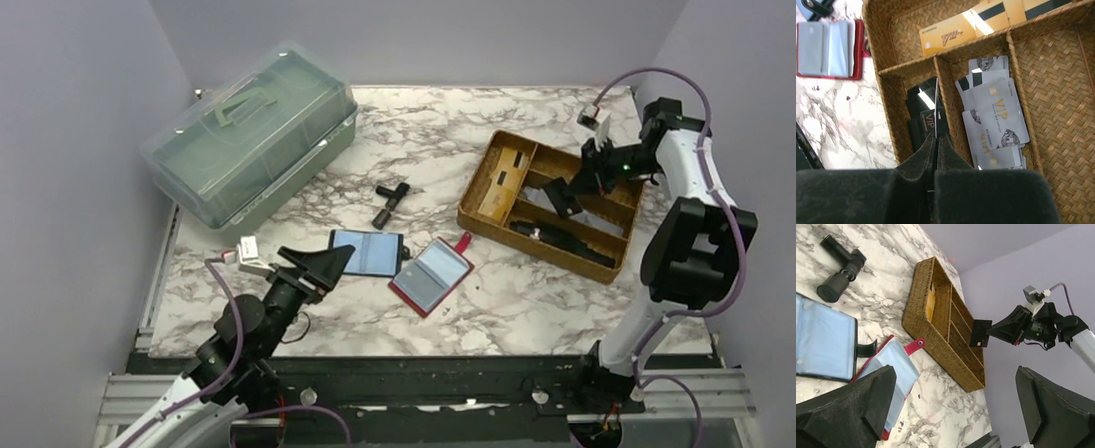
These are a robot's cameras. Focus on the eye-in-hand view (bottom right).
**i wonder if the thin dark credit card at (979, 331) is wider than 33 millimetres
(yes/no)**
Yes.

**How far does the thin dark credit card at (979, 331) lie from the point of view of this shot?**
Approximately 23.5 inches.

